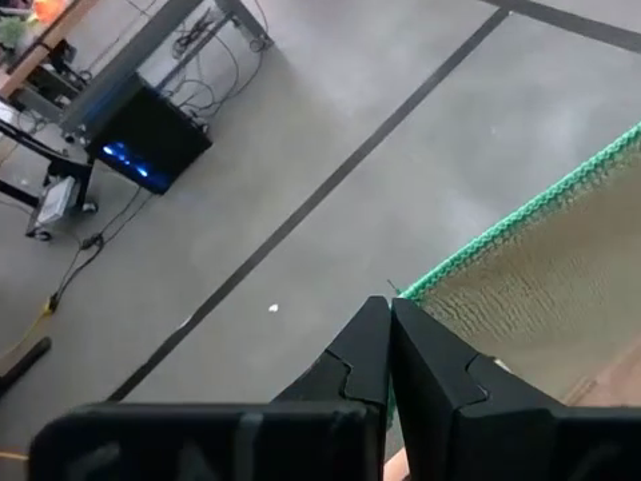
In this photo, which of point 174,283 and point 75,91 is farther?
point 75,91

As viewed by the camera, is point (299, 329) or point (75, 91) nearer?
point (299, 329)

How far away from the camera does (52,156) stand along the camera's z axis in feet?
9.895

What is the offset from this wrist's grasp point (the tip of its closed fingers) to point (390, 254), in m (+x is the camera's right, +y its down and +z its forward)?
(0.239, 0.031, 1.458)

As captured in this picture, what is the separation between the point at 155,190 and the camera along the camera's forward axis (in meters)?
2.702

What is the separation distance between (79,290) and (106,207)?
584mm

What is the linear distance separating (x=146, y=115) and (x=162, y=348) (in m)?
1.241

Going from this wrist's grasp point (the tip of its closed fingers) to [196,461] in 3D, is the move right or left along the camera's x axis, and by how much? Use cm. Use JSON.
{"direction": "left", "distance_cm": 3.0}

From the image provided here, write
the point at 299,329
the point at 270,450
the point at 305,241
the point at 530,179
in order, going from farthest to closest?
1. the point at 305,241
2. the point at 299,329
3. the point at 530,179
4. the point at 270,450

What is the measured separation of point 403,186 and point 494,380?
164.4 centimetres

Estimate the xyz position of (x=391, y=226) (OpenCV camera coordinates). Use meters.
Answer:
(0.272, -0.053, 1.615)

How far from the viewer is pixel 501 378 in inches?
2.48

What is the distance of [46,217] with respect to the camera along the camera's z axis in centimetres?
316.2

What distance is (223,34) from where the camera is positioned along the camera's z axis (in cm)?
306.6

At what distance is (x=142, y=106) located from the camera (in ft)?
7.804

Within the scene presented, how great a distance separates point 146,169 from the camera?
259.3 centimetres

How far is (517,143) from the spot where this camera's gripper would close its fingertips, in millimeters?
1548

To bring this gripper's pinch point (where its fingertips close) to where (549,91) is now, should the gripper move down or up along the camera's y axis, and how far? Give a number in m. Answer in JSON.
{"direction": "up", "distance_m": 0.550}

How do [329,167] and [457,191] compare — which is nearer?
[457,191]

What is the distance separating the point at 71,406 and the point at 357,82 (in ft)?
7.087

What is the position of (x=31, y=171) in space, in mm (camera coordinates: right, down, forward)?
(-2407, -575, 3810)

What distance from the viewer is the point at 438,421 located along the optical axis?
0.212 ft

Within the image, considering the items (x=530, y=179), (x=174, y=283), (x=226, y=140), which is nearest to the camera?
(x=530, y=179)

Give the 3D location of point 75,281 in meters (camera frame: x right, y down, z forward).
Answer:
(-1.519, 0.255, 2.815)

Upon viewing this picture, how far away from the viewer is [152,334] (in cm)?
214.9

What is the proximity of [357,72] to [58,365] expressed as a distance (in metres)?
2.260

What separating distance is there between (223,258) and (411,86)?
117.0cm
